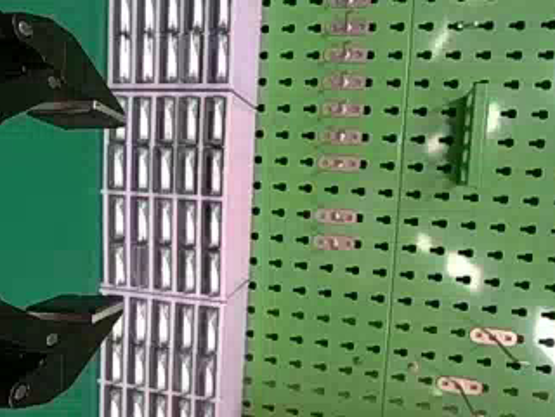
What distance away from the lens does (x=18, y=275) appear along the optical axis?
1.586 feet

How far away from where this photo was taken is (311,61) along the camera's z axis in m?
0.700

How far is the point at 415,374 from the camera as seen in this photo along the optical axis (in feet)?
2.283

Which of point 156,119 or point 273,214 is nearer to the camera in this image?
point 156,119

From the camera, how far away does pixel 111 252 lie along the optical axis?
0.634 metres

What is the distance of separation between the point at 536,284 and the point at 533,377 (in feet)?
0.563

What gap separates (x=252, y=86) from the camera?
688mm

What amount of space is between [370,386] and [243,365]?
253 millimetres

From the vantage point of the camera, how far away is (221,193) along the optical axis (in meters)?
0.593

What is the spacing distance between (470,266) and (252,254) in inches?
16.02

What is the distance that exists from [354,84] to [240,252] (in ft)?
1.224

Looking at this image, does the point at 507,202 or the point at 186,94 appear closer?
the point at 186,94

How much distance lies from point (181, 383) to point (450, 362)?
484mm

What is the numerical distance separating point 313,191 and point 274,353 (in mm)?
332

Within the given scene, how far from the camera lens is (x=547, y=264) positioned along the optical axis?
640 millimetres

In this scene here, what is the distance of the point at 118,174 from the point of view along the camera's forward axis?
24.45 inches

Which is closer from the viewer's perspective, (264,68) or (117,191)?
(117,191)

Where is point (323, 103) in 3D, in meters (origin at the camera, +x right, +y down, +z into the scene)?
(0.086, -0.197, 0.702)

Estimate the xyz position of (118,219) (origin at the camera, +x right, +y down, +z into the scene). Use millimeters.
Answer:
(-266, 19, 631)

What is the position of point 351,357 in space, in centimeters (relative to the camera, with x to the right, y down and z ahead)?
(14.3, 28.8, 72.0)

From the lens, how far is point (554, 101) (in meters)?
0.625

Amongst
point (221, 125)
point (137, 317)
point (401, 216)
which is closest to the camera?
point (221, 125)

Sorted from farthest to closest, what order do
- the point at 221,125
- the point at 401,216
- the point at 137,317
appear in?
1. the point at 401,216
2. the point at 137,317
3. the point at 221,125
